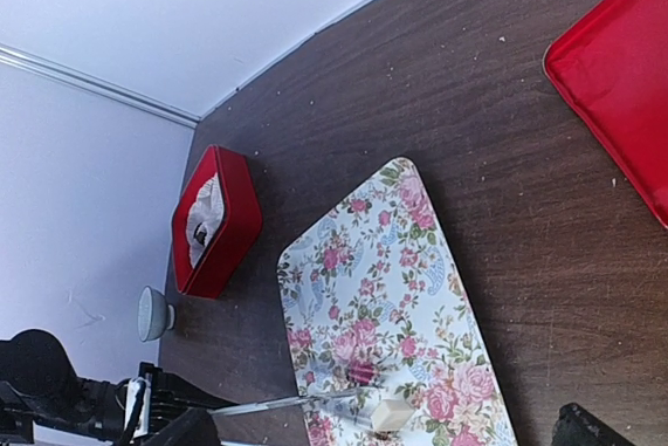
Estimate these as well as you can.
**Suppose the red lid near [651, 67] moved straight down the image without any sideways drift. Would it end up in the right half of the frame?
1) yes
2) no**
1

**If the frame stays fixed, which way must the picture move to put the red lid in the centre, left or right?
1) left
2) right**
1

